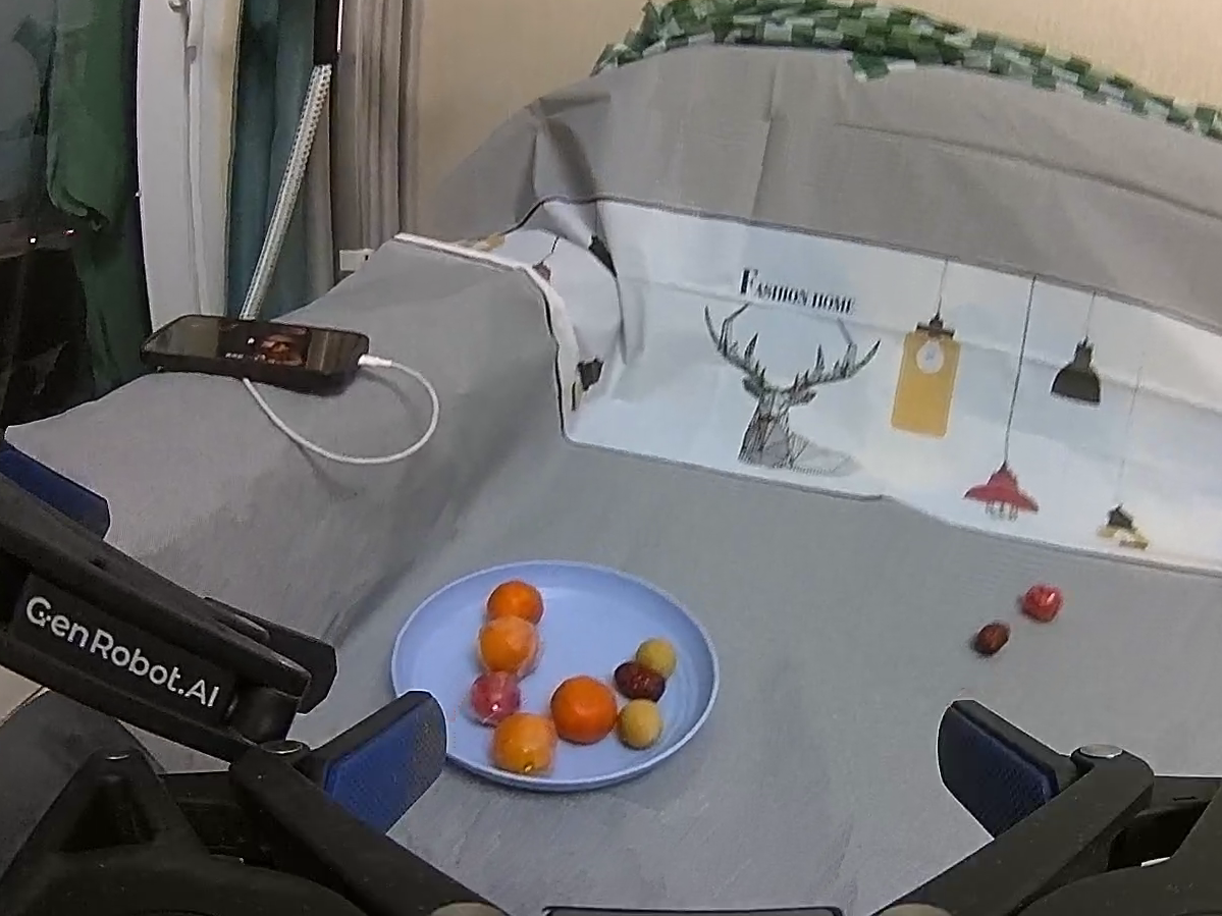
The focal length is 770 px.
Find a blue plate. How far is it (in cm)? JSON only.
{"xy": [689, 646], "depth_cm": 48.2}
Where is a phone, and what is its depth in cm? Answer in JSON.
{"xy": [255, 352], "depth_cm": 43.8}
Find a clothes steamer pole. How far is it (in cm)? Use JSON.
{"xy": [327, 10], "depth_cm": 67.3}
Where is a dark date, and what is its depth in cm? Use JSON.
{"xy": [993, 637], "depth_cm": 52.9}
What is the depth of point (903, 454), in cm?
76.3
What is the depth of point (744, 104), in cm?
76.8
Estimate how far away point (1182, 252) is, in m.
0.669
